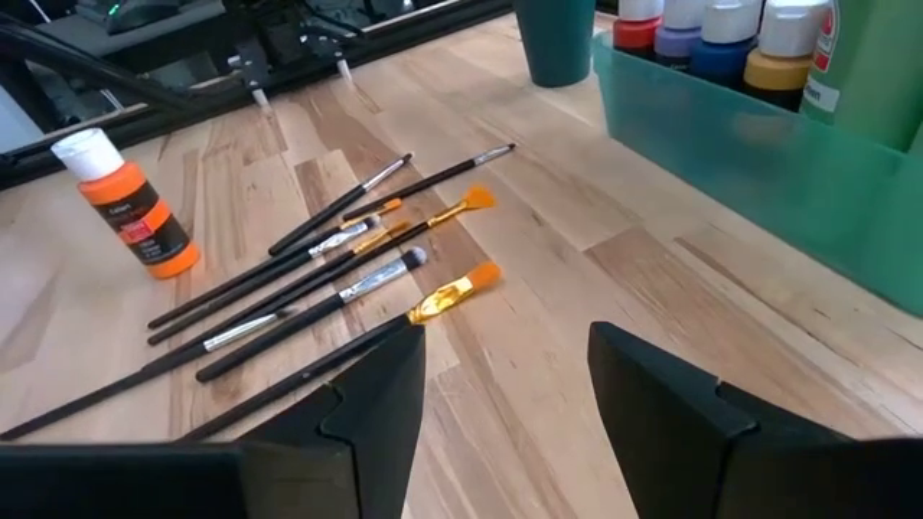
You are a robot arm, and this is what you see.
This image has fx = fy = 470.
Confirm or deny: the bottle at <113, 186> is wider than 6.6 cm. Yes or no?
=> No.
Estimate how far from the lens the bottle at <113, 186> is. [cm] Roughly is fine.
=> 28 cm.
